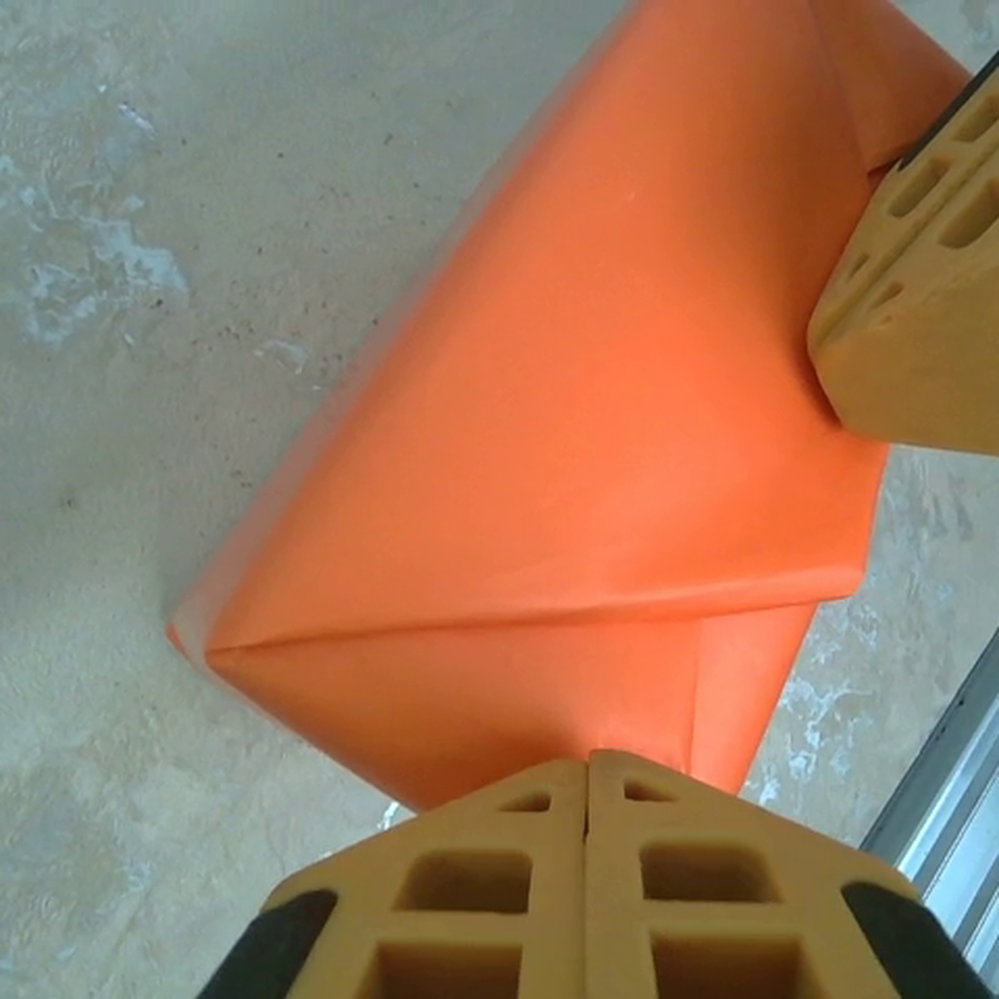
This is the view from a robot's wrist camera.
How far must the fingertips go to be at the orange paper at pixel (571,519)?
about 1.2 in

